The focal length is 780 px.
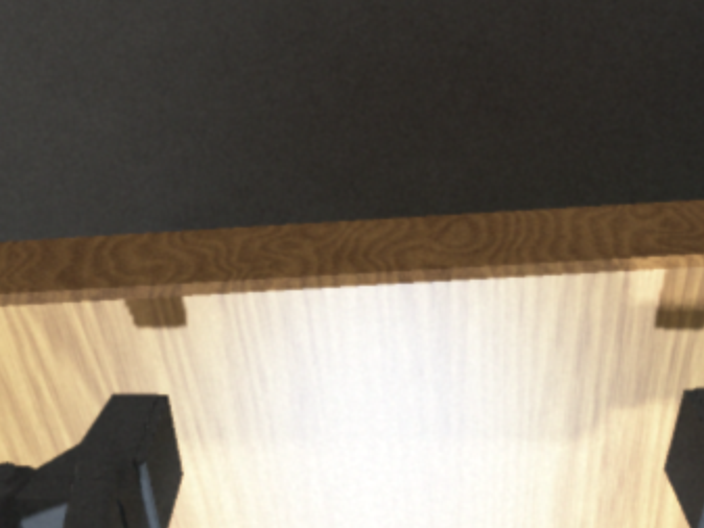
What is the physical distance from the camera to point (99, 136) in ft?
2.638

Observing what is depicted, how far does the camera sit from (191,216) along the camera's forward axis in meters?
0.844

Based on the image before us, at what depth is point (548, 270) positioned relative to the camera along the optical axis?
0.545ft

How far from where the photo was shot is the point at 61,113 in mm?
794

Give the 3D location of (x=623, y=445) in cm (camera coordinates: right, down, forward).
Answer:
(6.7, 4.5, 18.9)

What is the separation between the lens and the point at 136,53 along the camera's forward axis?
762 mm

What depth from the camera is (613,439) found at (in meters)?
0.188

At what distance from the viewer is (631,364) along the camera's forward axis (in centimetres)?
17.7

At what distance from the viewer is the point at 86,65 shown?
0.770m

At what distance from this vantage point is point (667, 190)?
812mm
